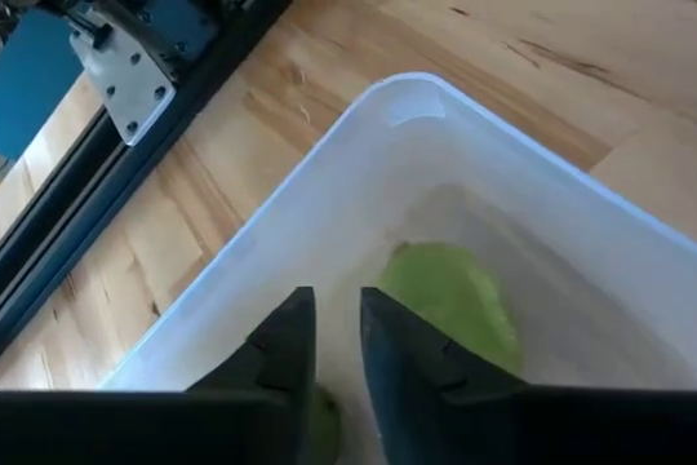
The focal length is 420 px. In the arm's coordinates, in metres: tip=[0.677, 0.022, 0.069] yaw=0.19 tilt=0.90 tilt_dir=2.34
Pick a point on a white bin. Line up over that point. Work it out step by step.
White bin: at (430, 194)
Where the gripper would land: (431, 336)
Error right in the picture ≈ 0.008 m
Error up in the picture ≈ 0.057 m
Picture right, in the arm's axes = (cos(yaw), sin(yaw)) = (cos(0.19), sin(0.19)) = (0.982, 0.189)
Picture up, in the arm's axes = (-sin(yaw), cos(yaw)) = (-0.189, 0.982)
Move = error right × picture right + error up × picture up = 0.008 × (0.982, 0.189) + 0.057 × (-0.189, 0.982) = (-0.003, 0.057) m
Target = tip + move = (0.677, 0.022) + (-0.003, 0.057) = (0.674, 0.079) m
Distance to move = √((-0.003)² + 0.057²) = 0.057 m
Lined up already (within 0.02 m)? 0.057 ≥ 0.02, so no
